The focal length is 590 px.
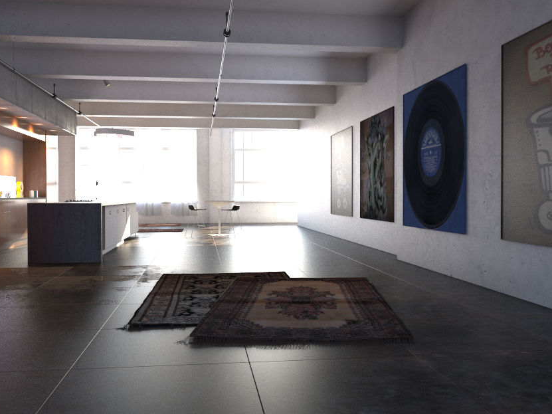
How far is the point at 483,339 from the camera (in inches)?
171

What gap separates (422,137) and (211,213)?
50.6 feet

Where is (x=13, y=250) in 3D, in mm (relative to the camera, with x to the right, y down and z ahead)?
(-5221, 859, 11755)

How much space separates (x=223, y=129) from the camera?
2341 cm

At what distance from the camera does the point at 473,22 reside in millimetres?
7062

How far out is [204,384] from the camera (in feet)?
10.9

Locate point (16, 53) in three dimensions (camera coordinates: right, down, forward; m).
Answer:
(-5.09, -3.00, 11.54)

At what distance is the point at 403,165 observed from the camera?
9498mm

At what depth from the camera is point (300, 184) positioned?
2081 cm

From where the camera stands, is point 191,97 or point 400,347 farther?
point 191,97

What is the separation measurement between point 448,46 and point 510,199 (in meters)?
2.58

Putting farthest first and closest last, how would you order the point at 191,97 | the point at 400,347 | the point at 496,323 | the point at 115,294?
the point at 191,97
the point at 115,294
the point at 496,323
the point at 400,347

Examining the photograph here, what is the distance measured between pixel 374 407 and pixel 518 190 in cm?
387

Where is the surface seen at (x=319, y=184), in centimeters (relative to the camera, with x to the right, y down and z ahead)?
(129, -67, 1752)

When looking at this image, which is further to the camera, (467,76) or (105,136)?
(105,136)

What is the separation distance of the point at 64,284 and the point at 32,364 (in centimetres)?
353

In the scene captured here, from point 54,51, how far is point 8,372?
9.44 meters

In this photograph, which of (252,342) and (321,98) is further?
(321,98)

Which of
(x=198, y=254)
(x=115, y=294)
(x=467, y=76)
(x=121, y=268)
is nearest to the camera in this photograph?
(x=115, y=294)

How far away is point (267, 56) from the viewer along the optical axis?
1215 centimetres

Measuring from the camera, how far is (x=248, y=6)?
9.02 metres

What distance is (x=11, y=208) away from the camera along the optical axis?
1206 centimetres

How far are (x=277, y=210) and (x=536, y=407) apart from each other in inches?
828
